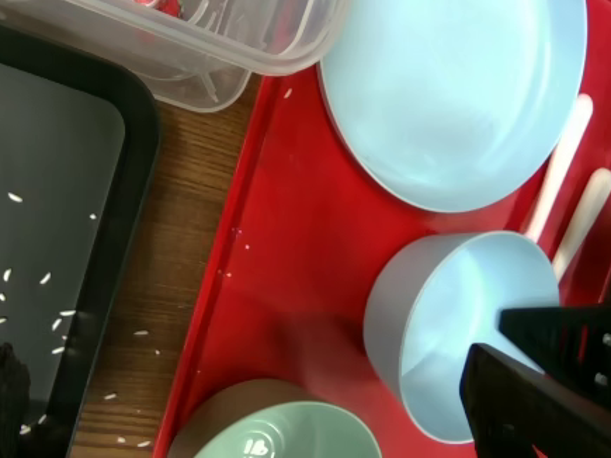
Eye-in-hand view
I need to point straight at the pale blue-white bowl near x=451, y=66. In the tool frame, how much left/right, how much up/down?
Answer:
Right: 4.8 in, then up: 1.1 in.
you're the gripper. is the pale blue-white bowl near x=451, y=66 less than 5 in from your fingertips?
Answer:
No.
